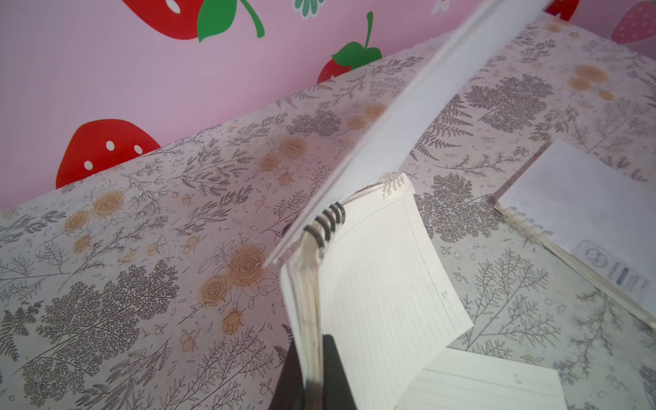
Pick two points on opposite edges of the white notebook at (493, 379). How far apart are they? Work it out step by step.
Real span ≈ 11.8 cm
Opposite edges: (414, 379), (559, 379)
Span in pixels = 559 - 414 = 145 px
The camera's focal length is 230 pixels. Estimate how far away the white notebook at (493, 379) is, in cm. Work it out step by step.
Depth = focal length × real span / span in pixels = 230 × 11.8 / 145 = 18.7 cm
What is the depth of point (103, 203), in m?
0.308
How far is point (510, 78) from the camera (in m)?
0.364
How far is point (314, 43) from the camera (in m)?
0.363
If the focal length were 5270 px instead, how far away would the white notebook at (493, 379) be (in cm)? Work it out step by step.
Depth = focal length × real span / span in pixels = 5270 × 11.8 / 145 = 428.9 cm
